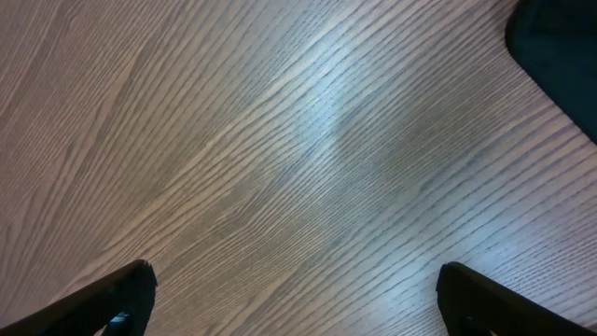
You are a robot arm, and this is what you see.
claw alignment to the dark fabric seen at (x=552, y=24) ... 18.2 cm right, 7.5 cm up.
